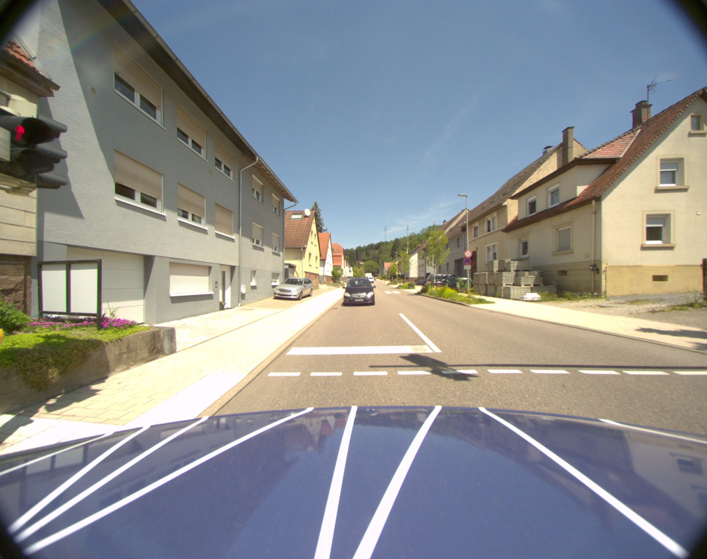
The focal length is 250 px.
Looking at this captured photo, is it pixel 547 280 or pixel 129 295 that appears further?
pixel 547 280

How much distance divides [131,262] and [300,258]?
19179mm

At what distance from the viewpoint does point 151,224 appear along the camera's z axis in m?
7.49

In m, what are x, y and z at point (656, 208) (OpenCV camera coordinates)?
(14.55, -3.56, 11.97)

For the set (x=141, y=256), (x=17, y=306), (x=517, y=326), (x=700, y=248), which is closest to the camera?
(x=17, y=306)

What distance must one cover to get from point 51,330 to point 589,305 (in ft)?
58.1

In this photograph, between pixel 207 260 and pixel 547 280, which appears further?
pixel 547 280

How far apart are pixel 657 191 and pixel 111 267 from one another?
22060 millimetres

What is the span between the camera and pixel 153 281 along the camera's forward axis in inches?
297

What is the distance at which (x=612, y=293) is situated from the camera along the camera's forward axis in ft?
39.9

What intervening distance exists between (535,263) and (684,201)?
22.1ft

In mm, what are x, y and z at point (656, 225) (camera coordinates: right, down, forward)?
(14785, -2793, 12152)

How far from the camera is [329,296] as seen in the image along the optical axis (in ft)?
69.0

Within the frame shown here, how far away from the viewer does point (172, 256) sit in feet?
27.1

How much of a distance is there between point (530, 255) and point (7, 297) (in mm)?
22943

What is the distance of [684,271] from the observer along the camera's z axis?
11825 millimetres

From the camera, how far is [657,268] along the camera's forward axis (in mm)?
12021

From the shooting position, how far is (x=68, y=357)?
325 centimetres

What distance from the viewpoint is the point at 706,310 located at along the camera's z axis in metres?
8.27

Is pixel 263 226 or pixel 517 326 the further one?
pixel 263 226

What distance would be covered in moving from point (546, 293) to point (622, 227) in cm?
447

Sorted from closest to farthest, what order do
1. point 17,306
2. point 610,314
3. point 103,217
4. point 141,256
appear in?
point 17,306, point 103,217, point 141,256, point 610,314

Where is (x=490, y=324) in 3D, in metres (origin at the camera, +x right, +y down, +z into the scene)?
(4.70, 1.47, 8.58)
